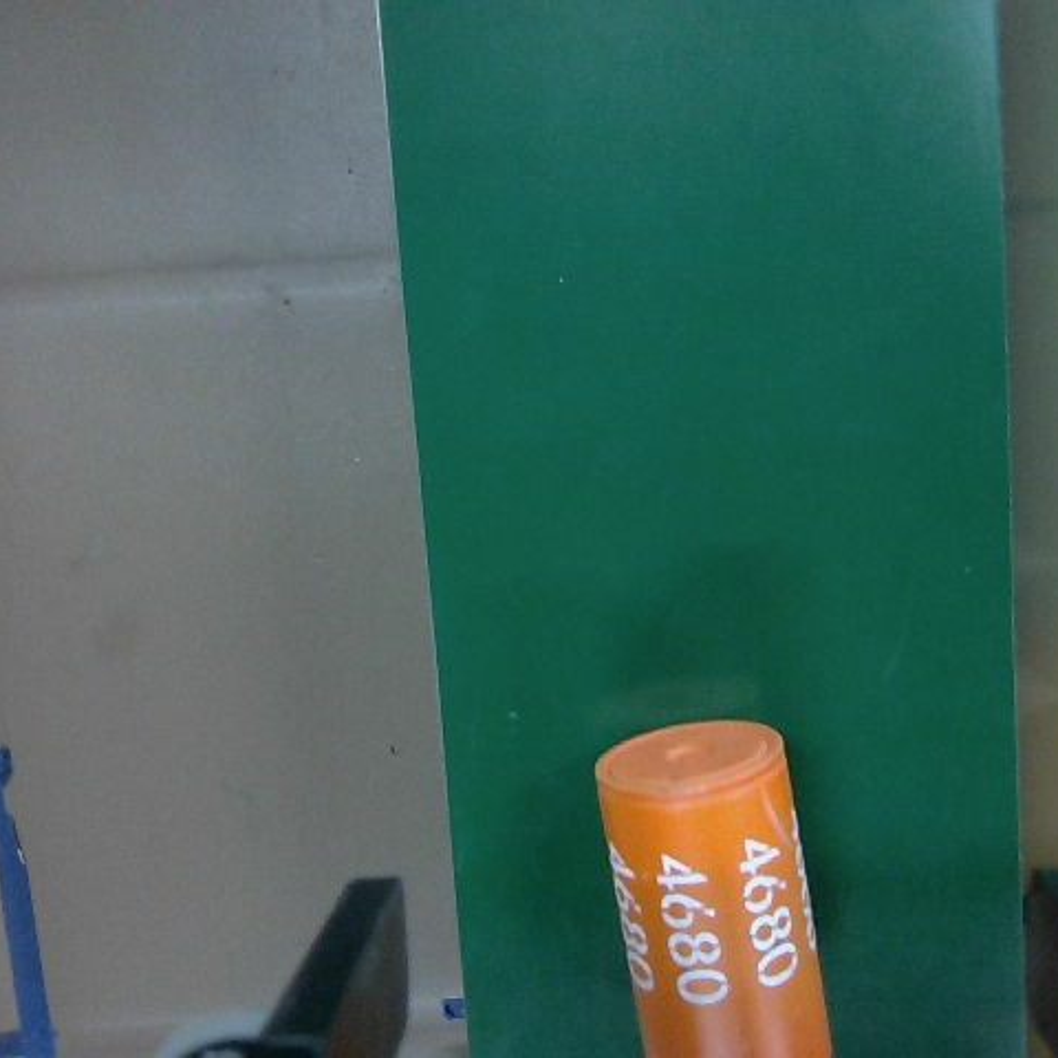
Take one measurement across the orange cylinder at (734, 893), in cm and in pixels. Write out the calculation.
Actual size ≈ 4.1 cm
Edges: (619, 912), (804, 883)
Size in the image = √((804 − 619)² + (912 − 883)²) = 187 px
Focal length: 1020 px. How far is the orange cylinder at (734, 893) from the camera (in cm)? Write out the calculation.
Depth = focal length × actual size ÷ size in the image = 1020 × 4.1 ÷ 187 = 22.4 cm
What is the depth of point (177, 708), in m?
0.33
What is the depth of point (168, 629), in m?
0.33
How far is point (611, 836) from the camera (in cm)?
22.3
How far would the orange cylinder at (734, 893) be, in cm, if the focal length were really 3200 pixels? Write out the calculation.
Depth = focal length × actual size ÷ size in the image = 3200 × 4.1 ÷ 187 = 70.2 cm
